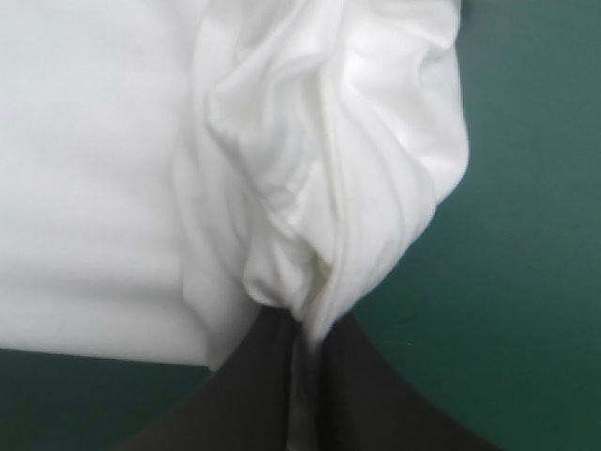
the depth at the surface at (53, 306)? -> around 0.159 m
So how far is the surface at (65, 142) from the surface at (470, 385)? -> around 0.171 m
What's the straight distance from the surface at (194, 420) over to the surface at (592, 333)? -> around 0.165 m
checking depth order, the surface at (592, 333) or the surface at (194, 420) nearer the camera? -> the surface at (194, 420)
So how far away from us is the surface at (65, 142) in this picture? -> around 0.149 m
